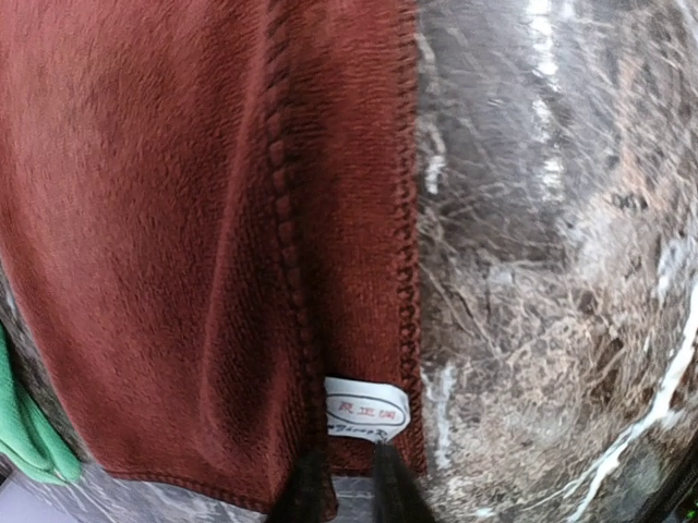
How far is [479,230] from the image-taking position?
8.0cm

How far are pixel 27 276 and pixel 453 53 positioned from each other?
0.15 m

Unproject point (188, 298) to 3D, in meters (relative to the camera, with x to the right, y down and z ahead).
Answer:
(-0.042, 0.010, 0.097)

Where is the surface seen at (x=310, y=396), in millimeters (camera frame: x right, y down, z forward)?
(-8, 34, 92)

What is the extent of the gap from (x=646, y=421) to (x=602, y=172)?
9.3cm

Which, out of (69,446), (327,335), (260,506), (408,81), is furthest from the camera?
(69,446)

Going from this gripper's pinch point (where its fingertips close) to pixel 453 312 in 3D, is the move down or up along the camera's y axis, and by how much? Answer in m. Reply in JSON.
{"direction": "up", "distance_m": 0.042}

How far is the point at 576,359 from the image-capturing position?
8.8 centimetres

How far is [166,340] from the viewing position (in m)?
0.10

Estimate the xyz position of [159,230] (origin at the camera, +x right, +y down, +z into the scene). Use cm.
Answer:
(-4.7, -0.8, 9.0)

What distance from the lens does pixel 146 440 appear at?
0.407 ft

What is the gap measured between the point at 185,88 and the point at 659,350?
0.15 m

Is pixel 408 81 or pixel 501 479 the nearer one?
pixel 408 81

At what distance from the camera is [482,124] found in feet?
0.23

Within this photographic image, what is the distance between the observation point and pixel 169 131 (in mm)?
79

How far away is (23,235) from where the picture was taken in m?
0.10

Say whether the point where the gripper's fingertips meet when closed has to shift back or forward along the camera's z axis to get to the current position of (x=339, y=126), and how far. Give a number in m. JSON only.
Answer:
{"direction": "back", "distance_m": 0.020}

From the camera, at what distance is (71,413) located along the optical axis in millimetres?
119

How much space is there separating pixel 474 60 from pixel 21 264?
153mm

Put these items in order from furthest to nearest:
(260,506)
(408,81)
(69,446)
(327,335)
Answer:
(69,446), (260,506), (327,335), (408,81)

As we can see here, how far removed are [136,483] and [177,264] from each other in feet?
0.54

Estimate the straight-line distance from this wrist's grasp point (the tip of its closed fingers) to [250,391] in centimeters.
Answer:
3.3

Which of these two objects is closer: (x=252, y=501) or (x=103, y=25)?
(x=103, y=25)

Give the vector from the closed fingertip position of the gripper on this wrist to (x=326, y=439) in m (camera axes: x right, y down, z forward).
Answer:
(-0.006, -0.005, 0.003)

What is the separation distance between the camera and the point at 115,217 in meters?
0.09
